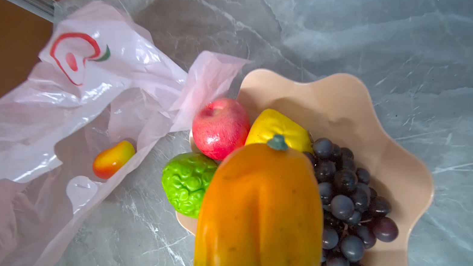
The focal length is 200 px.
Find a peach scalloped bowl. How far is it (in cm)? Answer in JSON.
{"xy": [328, 105], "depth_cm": 20.6}
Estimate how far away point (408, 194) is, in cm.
16.6
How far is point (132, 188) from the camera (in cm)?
38.4
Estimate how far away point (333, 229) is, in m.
0.17
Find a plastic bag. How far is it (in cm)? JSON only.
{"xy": [105, 92], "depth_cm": 19.8}
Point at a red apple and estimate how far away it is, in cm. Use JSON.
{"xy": [220, 129], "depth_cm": 19.2}
